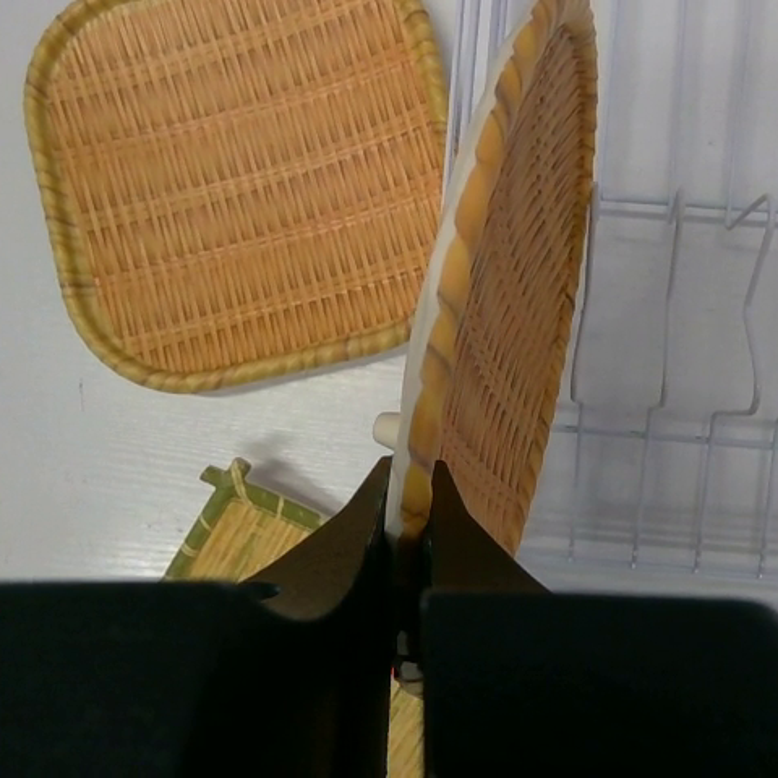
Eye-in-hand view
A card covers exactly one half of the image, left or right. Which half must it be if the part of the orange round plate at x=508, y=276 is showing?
Left.
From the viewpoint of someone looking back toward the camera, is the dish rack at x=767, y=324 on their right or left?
Left.
